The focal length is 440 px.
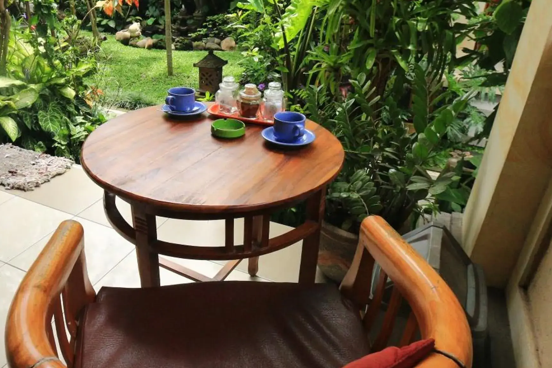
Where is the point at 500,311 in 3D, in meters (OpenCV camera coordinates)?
(0.59, 0.34, 1.28)

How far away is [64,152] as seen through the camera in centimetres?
300

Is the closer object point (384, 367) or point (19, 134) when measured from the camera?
point (384, 367)

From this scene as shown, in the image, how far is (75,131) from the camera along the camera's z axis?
3132 millimetres

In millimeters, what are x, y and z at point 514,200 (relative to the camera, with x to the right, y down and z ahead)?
(593, 41, 1220)

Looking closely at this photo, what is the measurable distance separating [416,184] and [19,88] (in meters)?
2.93

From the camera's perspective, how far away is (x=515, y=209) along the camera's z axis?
1.23m

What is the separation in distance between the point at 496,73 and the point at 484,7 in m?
0.94

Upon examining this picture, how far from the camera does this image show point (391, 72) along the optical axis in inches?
82.4

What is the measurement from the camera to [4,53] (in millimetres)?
3200

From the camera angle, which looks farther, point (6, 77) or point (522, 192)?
point (6, 77)

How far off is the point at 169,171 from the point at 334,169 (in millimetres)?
458

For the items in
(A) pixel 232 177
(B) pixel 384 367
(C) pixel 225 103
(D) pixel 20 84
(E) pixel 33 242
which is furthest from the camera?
(D) pixel 20 84

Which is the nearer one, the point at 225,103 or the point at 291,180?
the point at 291,180

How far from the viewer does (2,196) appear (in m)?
2.22

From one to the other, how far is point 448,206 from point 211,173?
48.9 inches

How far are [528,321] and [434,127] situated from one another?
0.65 meters

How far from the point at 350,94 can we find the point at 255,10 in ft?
3.55

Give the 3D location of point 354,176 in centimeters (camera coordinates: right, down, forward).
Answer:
(28, -3, 172)

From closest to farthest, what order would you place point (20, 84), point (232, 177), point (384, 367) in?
point (384, 367) < point (232, 177) < point (20, 84)

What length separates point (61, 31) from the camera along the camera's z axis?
3.65 m

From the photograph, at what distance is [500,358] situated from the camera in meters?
1.16

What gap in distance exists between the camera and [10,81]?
9.85ft
